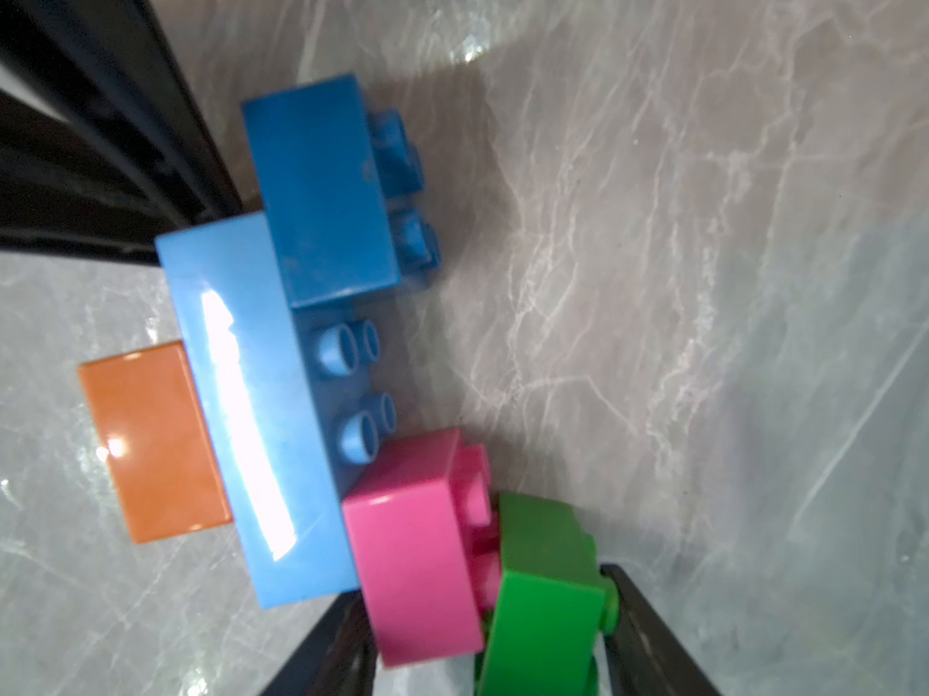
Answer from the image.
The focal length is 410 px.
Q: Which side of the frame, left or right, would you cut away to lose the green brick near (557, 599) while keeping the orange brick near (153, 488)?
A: right
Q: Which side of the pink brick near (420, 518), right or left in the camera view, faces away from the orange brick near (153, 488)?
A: right
